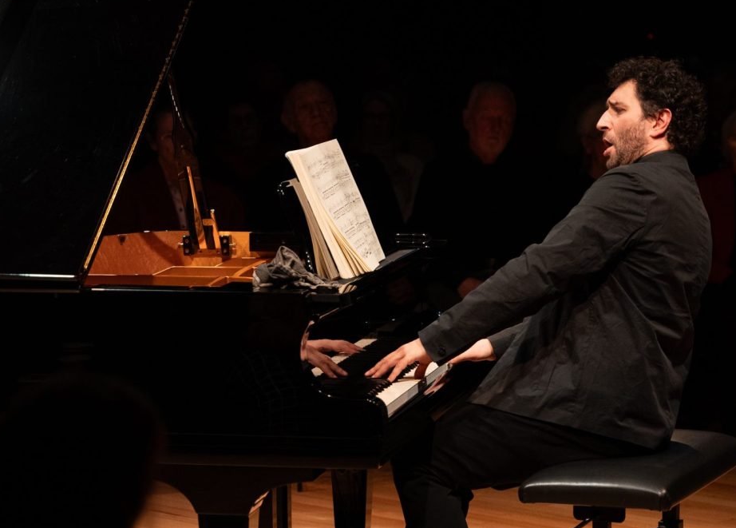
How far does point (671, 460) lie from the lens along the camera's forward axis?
514cm

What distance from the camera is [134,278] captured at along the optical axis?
19.3 feet

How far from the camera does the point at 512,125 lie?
9757mm

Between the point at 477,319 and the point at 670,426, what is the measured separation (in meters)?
0.51

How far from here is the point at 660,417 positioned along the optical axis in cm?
521

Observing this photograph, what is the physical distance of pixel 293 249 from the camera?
6.72 meters

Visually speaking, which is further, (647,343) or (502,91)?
(502,91)

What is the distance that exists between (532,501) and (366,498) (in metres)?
1.31

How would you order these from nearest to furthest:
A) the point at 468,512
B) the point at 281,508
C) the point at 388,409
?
1. the point at 388,409
2. the point at 281,508
3. the point at 468,512

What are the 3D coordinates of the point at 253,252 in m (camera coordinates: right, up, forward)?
(-0.31, 0.03, 6.80)

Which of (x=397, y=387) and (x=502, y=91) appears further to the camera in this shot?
(x=502, y=91)

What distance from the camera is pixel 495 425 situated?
17.3 feet

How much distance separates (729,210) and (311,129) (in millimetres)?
1818

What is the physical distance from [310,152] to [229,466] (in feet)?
3.25

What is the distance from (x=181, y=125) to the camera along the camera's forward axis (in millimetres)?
6365

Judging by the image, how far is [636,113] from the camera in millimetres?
5461

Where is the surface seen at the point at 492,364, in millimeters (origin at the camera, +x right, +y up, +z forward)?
(321, -260, 6474)

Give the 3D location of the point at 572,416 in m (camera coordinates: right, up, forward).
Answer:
(0.42, -0.31, 5.16)

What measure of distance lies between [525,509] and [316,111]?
1713mm

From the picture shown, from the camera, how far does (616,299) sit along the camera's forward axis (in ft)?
16.9

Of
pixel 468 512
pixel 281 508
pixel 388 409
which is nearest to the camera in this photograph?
pixel 388 409

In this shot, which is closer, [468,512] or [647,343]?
[647,343]

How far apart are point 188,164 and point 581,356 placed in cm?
154
